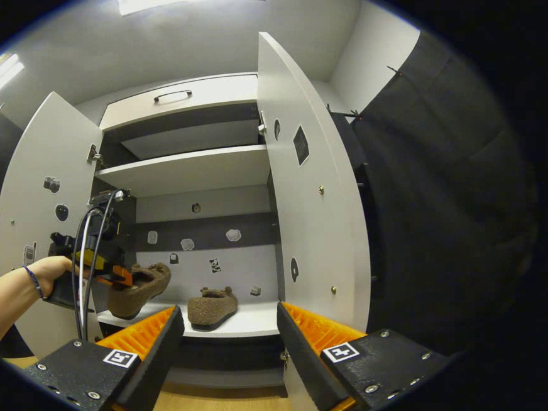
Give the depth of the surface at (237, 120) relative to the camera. The depth is 558 millimetres.
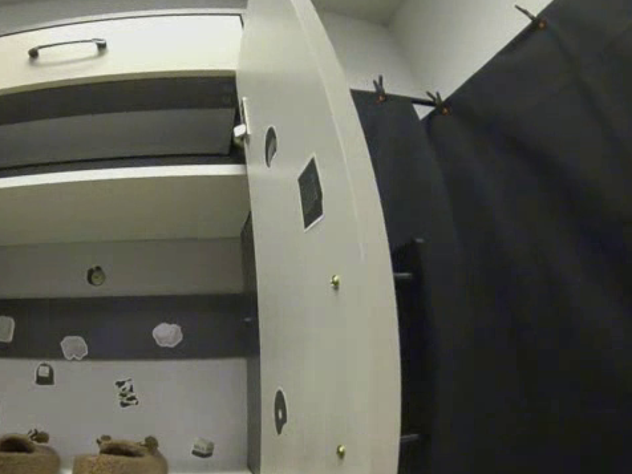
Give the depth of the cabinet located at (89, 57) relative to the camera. The depth is 499 millimetres.
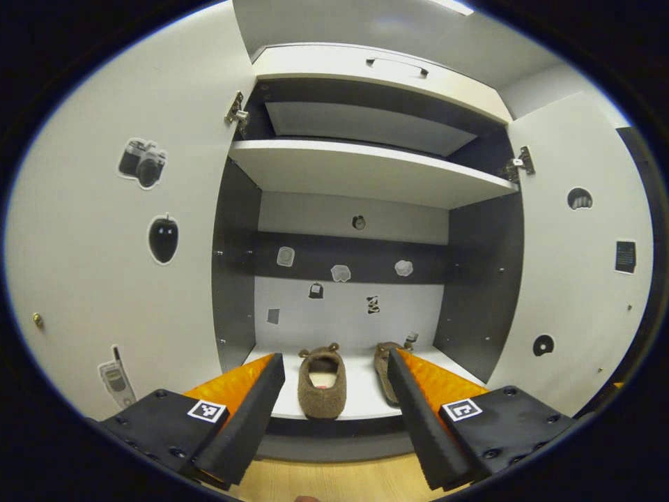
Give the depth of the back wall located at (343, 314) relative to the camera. The depth is 572 millimetres.
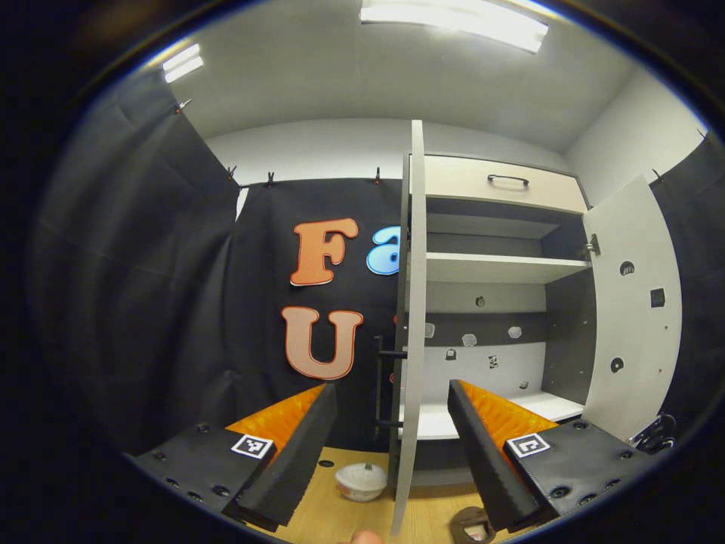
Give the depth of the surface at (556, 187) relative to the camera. The depth is 492 millimetres.
